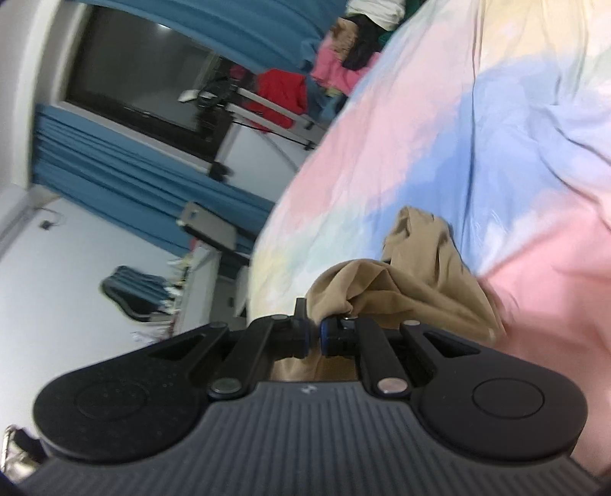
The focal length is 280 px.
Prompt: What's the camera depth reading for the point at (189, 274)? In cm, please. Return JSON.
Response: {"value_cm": 162.5}

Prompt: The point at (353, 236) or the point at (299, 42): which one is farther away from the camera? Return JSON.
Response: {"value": "point at (299, 42)"}

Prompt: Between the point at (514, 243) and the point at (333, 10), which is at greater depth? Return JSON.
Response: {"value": "point at (333, 10)"}

